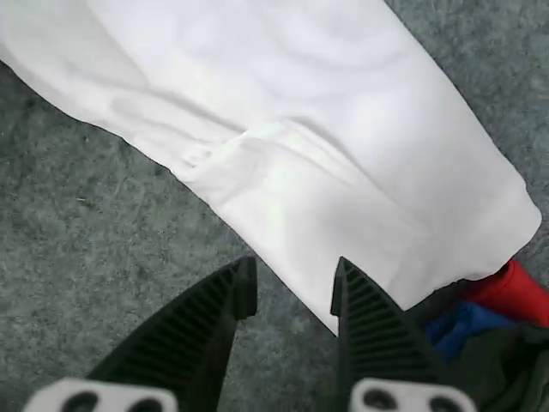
[request] In three-dimensional space, how far apart are the red shirt seen at x=515, y=288 and the blue shirt seen at x=463, y=323?
(A) 0.041 meters (B) 0.063 meters (C) 0.017 meters (D) 0.026 meters
[reply] (A) 0.041 meters
[request] Give an estimate of the distance between the surface at x=243, y=213 and the surface at x=33, y=142.
(A) 0.062 meters (B) 0.107 meters
[reply] (B) 0.107 meters
[request] is the camera less than 0.3 meters away from the surface at x=103, y=164
(A) Yes (B) No
[reply] (A) Yes
[request] How much distance separates the camera from the blue shirt seen at x=463, y=323?
(A) 0.319 meters (B) 0.201 meters
[reply] (B) 0.201 meters
[request] Could you estimate how far the surface at x=152, y=132 is from the camera?
(A) 0.194 meters (B) 0.360 meters
[reply] (A) 0.194 meters
